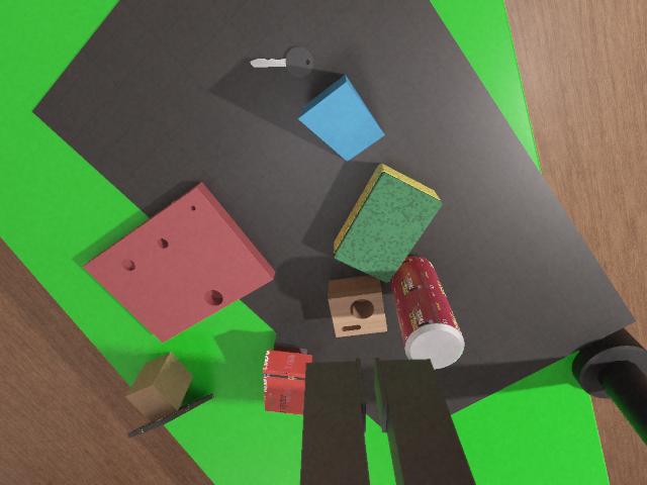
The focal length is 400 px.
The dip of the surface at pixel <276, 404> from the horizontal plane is 20 degrees.
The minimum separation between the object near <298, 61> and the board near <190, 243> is 0.133 metres.
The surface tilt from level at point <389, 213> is 0 degrees.
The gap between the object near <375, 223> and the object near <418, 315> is 0.006 metres.
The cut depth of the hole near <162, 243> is 0.014 metres.
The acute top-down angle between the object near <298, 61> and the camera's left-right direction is 8 degrees.
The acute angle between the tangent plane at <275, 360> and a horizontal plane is 70 degrees.
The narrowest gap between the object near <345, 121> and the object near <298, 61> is 0.021 metres.
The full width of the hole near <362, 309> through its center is 0.028 metres.
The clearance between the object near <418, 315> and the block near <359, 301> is 0.012 metres.
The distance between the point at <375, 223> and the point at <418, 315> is 0.103 metres.
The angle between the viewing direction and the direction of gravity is 26 degrees.
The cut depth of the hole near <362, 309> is 0.035 metres.
